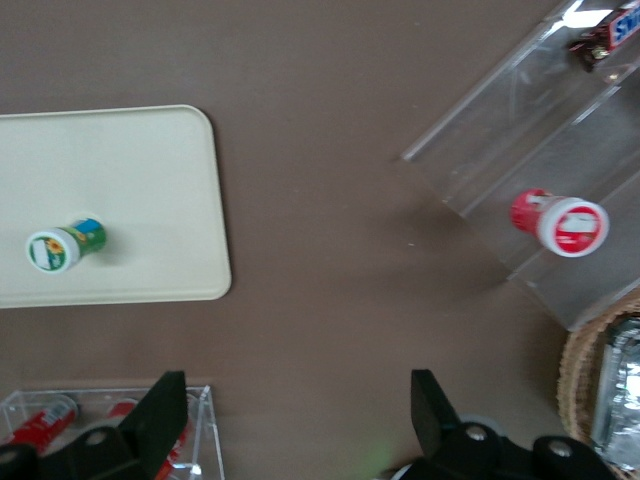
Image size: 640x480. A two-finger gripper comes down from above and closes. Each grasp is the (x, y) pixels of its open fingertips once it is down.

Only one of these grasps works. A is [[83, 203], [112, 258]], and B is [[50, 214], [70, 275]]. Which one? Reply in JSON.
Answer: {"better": "B", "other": "misses"}

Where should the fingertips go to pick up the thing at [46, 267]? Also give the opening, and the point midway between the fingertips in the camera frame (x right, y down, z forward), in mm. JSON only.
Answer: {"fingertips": [[48, 219], [81, 271]], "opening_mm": 76, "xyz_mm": [-331, 7, 487]}

